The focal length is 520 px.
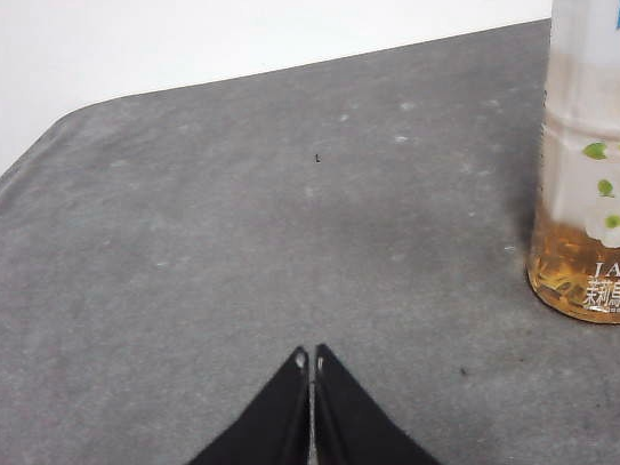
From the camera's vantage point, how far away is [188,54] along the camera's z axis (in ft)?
2.183

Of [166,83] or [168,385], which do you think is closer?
[168,385]

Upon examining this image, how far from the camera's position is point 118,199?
46.5cm

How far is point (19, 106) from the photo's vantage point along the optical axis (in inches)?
27.35

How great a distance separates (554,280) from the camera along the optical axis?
253mm

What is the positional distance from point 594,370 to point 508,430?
52 mm

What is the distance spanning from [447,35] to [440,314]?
0.484m

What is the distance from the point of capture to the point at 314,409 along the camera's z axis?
0.381 feet

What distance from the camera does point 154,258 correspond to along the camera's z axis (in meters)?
0.378

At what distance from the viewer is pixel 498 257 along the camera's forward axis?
1.009 ft

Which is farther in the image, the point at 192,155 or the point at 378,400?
the point at 192,155

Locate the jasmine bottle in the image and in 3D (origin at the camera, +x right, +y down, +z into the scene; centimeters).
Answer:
(606, 146), at (11.6, -3.4, 20.4)

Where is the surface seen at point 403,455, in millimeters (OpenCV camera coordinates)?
(14, 33, 76)

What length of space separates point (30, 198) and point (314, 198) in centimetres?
29.1

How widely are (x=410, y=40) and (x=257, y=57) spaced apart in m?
0.195

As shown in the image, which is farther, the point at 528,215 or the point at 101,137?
the point at 101,137

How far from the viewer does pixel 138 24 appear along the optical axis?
25.41 inches

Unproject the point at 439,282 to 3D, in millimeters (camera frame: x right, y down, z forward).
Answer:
(75, 29, 300)
